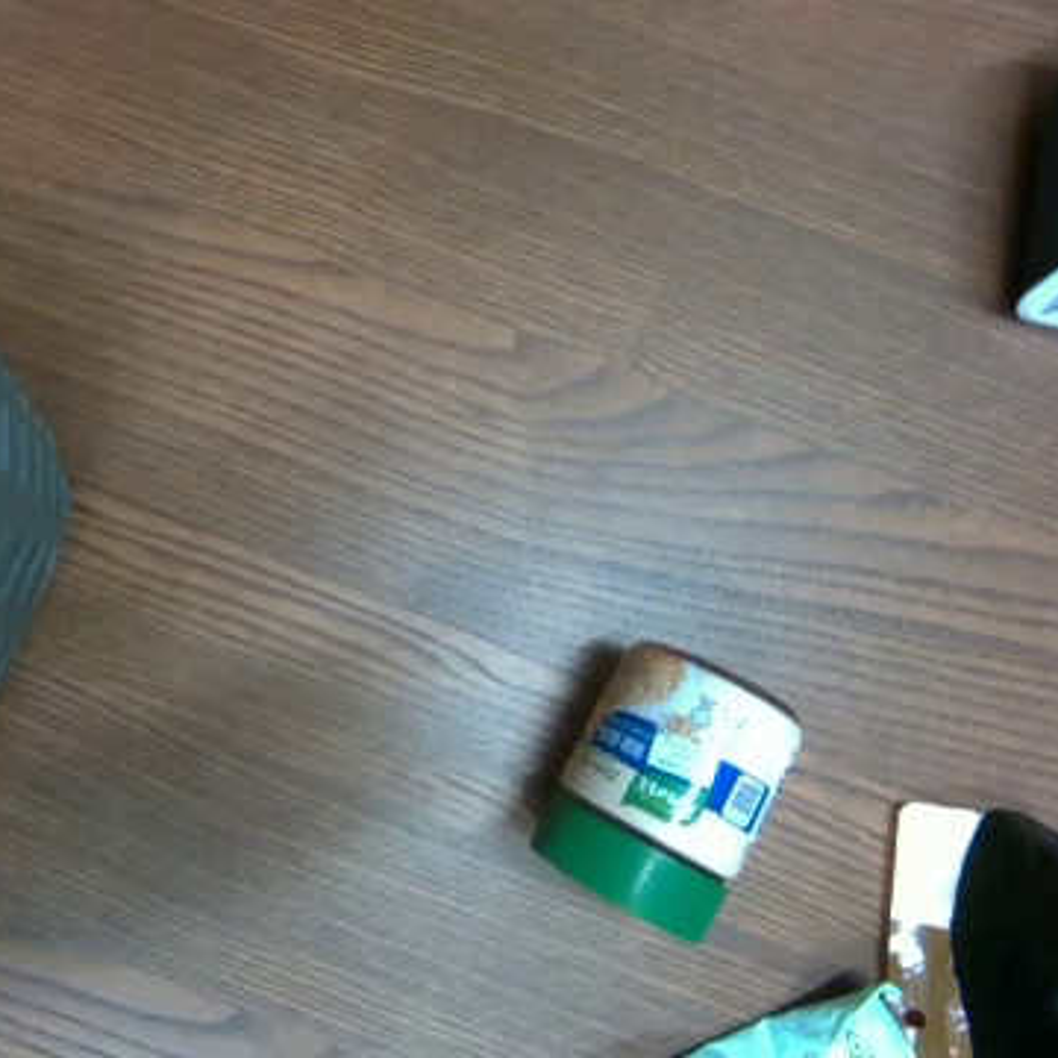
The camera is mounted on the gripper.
Quick one: is the jar under 5 in wide?
Options: No | Yes
Yes
What's the depth of the jar in this frame?
Options: 6 in | 24 in | 12 in | 48 in
12 in
